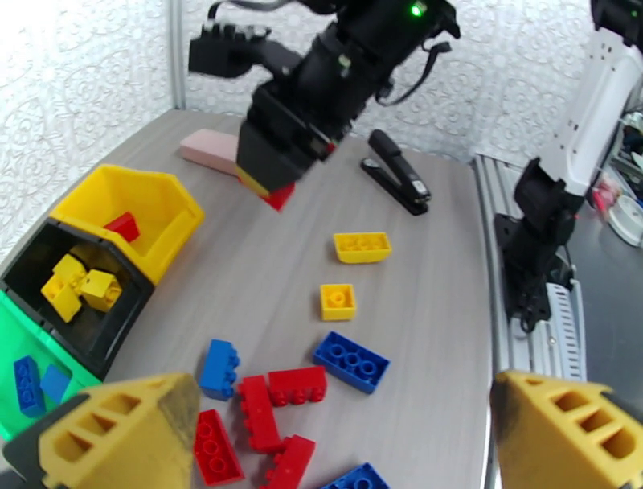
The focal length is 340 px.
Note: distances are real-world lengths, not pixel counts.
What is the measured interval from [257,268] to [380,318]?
0.150 metres

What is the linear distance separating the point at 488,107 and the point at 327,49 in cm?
54.3

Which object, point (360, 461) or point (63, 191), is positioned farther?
point (63, 191)

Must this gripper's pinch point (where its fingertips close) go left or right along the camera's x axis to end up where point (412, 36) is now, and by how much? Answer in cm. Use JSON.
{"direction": "right", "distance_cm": 4.2}

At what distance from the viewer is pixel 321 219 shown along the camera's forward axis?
0.452 metres

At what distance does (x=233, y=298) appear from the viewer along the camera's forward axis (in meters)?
0.344

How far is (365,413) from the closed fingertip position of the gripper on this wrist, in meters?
0.210

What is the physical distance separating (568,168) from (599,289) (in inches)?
10.08

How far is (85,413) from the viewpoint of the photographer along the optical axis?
0.053 meters

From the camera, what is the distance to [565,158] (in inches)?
11.61

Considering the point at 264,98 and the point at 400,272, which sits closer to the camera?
the point at 264,98

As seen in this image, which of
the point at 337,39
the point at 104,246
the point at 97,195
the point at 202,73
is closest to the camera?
the point at 337,39

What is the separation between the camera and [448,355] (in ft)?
1.046

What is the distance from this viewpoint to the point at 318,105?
207mm

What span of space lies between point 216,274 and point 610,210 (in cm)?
76.9

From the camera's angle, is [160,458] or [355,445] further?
[355,445]

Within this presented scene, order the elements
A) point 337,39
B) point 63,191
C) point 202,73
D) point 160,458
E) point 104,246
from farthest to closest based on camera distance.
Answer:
point 63,191, point 104,246, point 202,73, point 337,39, point 160,458

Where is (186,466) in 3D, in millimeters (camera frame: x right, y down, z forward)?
(-46, 70, 74)

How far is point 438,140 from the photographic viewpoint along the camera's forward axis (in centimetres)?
67.9

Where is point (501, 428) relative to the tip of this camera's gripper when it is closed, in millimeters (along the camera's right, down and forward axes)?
(48, 11, -10)

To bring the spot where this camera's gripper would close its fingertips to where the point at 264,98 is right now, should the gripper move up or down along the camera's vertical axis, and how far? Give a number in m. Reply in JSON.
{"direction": "up", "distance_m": 0.133}

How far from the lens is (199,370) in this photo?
0.277 m

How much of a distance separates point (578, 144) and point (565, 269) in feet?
0.759

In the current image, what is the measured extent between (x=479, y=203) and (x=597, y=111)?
29.8 cm

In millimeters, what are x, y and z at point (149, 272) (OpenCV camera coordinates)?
(-194, 39, 305)

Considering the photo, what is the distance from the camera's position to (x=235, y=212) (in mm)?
444

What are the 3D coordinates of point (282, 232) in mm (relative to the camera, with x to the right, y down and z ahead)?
(-70, -4, 428)
